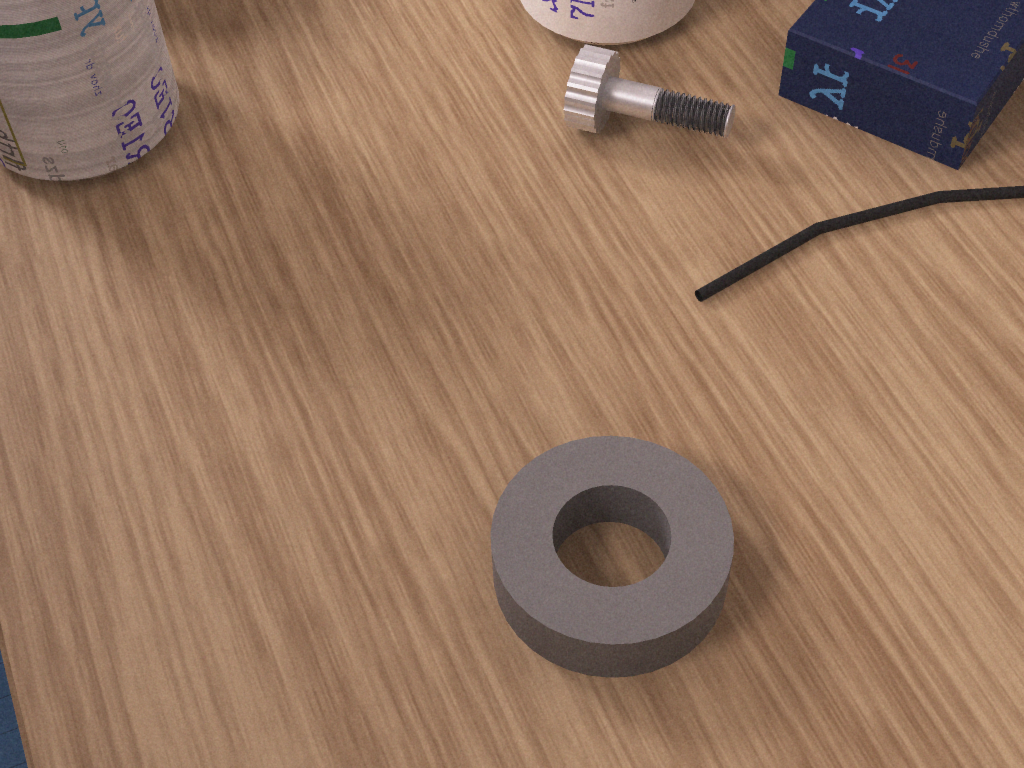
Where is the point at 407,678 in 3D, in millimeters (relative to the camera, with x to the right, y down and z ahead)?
(-28, 79, 398)

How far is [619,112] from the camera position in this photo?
0.51 meters

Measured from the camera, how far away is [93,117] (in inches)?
19.28

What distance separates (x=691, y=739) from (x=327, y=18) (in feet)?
1.03

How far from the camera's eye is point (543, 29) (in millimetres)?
557

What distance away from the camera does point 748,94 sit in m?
0.53

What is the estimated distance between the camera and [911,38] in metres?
0.50

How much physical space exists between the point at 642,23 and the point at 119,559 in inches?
10.48

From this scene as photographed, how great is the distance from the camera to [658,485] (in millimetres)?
410

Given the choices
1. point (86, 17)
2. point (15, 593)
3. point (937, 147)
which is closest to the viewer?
point (15, 593)

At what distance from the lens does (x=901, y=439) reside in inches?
17.31

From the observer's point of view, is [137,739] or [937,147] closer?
[137,739]

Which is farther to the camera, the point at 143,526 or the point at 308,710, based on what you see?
the point at 143,526

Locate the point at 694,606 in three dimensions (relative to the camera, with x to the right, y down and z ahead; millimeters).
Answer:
(47, 58, 387)

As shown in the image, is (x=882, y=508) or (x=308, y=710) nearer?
(x=308, y=710)

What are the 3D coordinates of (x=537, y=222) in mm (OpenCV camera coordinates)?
(9, -54, 497)

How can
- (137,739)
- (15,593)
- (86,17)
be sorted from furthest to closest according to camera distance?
(86,17) > (15,593) > (137,739)

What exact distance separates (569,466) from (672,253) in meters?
0.10

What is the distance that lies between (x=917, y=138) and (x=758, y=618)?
0.19m

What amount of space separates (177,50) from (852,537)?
30.9 centimetres

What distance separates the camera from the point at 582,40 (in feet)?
1.78

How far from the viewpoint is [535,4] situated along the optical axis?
54.5 centimetres

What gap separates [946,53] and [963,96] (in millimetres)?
21
